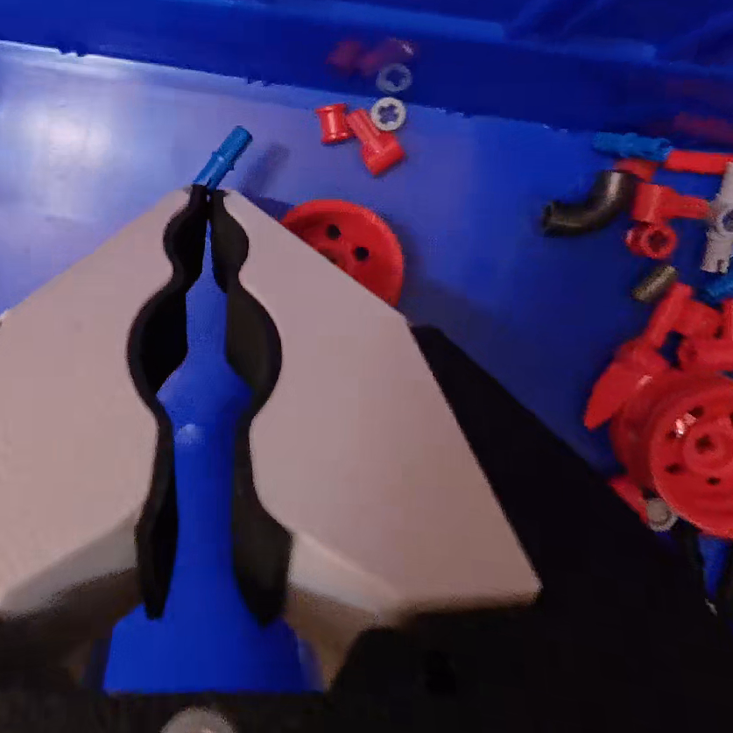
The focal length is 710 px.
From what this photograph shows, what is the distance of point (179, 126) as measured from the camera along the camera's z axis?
15.9cm

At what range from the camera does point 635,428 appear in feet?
0.59

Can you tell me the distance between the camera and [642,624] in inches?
2.89

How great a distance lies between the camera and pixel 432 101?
0.522ft

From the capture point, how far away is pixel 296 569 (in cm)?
7.3

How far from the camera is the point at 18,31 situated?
141mm

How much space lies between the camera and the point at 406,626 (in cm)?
6.9
